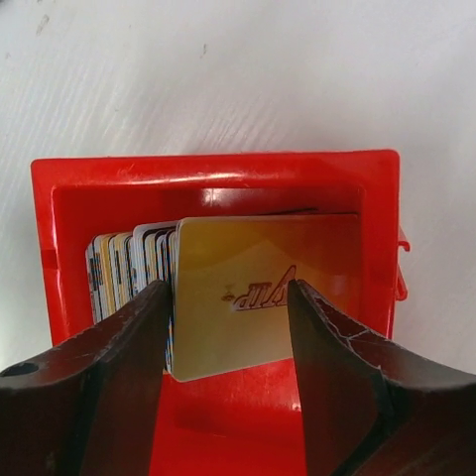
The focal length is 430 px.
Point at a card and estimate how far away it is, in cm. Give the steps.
Position in the image: (244, 253)
Edges: (264, 216), (267, 362)
Span in pixels = √((267 - 264)² + (362 - 216)²) = 146 px
Real span ≈ 5.2 cm
Distance from the camera = focal length · real span / span in pixels = 430 · 5.2 / 146 = 15.3 cm
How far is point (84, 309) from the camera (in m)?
0.17
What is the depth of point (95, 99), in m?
0.22
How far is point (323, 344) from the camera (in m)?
0.09
